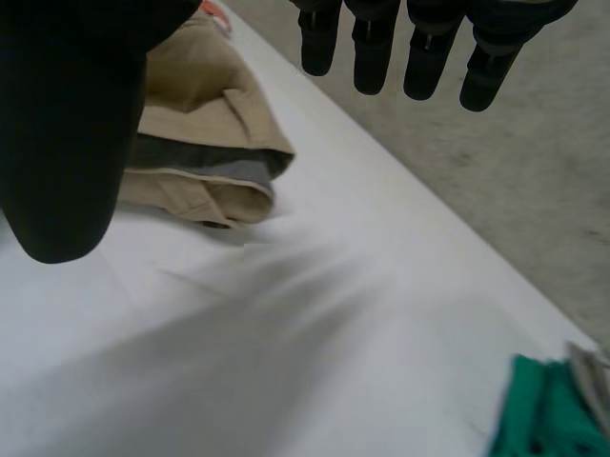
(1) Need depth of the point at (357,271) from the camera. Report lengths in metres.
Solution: 0.316
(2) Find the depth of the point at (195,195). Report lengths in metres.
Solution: 0.226
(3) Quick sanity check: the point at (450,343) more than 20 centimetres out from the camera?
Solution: Yes
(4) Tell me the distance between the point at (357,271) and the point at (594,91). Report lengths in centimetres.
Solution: 43.5
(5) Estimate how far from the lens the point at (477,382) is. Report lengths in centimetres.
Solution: 29.3
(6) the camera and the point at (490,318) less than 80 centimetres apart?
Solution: Yes
